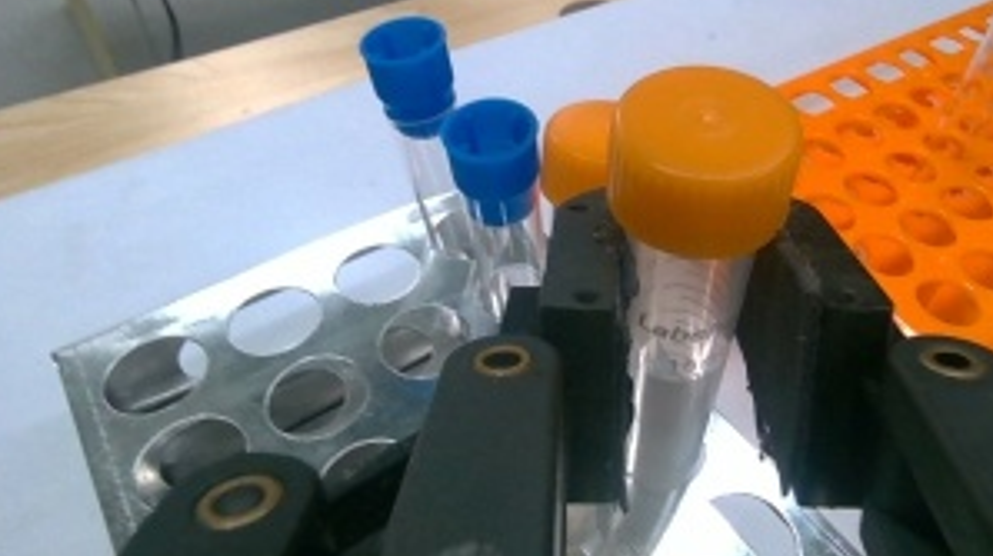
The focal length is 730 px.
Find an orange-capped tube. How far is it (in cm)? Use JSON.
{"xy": [721, 171], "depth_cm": 7.6}
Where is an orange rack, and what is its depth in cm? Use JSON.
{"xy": [988, 271], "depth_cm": 21.9}
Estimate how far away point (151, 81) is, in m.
0.372
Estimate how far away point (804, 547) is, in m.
0.116
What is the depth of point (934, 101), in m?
0.288
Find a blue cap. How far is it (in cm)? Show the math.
Pixel: (491, 128)
Endpoints: (489, 101), (489, 221)
Span in pixels = 221 - 101 = 120 px
True span ~ 2.1 cm
Depth = focal length * true span / span in pixels = 730 * 2.1 / 120 = 12.8 cm
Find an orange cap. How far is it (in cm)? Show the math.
Pixel: (578, 124)
Endpoints: (573, 196), (580, 103)
Span in pixels = sqrt((580 - 573)**2 + (196 - 103)**2) = 93 px
True span ~ 1.3 cm
Depth = focal length * true span / span in pixels = 730 * 1.3 / 93 = 10.2 cm
